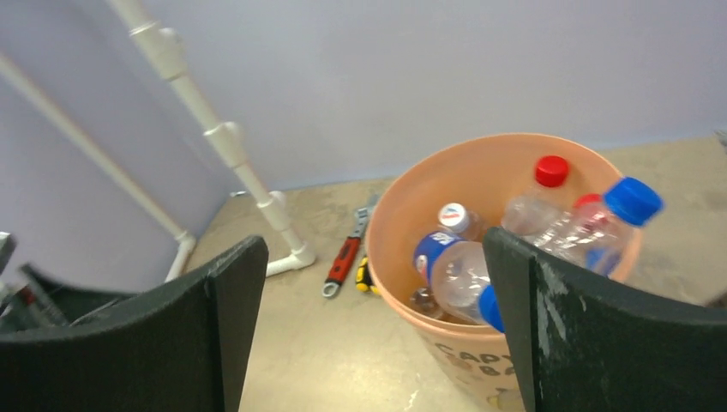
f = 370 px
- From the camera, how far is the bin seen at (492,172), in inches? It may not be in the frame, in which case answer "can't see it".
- Estimated at 16.8 inches.
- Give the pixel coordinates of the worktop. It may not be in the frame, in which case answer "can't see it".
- (309,361)
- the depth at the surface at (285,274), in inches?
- The depth is 30.9 inches.
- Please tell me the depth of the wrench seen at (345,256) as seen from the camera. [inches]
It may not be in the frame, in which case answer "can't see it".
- Looks like 28.4 inches.
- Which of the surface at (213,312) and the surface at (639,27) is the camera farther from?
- The surface at (639,27), it's more distant.
